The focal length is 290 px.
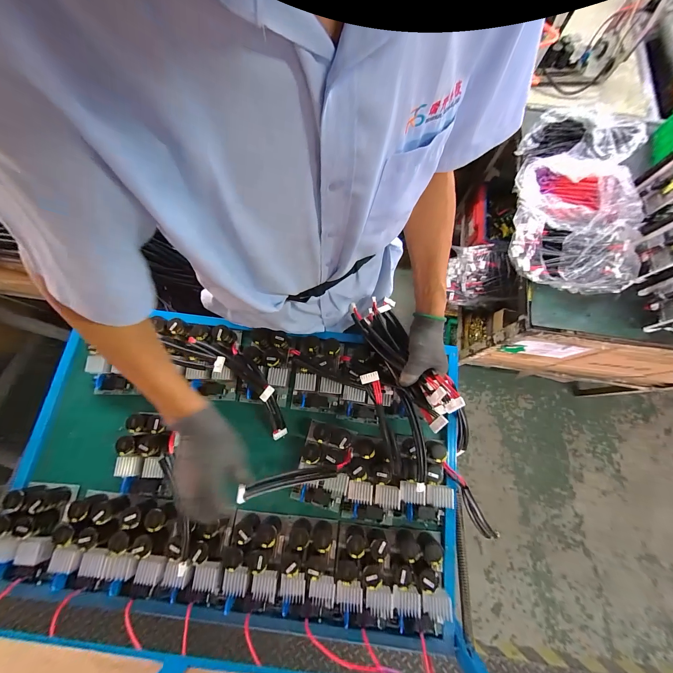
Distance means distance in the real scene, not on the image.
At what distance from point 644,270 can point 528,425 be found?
0.99 metres

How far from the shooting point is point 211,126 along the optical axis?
0.585 ft

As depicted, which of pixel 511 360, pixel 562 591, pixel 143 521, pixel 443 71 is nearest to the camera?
pixel 443 71

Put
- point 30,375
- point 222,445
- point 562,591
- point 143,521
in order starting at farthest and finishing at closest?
1. point 30,375
2. point 562,591
3. point 143,521
4. point 222,445

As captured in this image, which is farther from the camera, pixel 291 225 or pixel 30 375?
pixel 30 375

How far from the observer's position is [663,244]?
697 mm

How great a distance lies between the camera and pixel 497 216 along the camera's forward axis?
113.0cm

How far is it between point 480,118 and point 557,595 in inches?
69.34

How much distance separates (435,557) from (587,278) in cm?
72.0

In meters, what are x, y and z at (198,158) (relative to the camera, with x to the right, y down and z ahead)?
(-0.091, -0.117, 0.190)

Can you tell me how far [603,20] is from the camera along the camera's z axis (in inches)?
34.23

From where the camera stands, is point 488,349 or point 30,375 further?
point 30,375

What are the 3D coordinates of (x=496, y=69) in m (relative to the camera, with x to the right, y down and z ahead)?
(0.155, -0.258, 0.277)

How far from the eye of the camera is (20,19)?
113 mm

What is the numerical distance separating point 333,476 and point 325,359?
0.718 ft

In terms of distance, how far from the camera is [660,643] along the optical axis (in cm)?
109.3

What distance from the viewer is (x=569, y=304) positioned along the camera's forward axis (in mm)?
776

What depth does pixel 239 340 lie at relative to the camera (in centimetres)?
63.8

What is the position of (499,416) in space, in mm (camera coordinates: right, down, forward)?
(818, 401, 1444)

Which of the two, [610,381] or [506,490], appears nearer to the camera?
[610,381]

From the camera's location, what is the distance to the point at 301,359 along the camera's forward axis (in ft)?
1.87

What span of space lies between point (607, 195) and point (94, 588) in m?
1.41

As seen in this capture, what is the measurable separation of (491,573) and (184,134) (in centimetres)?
173.6
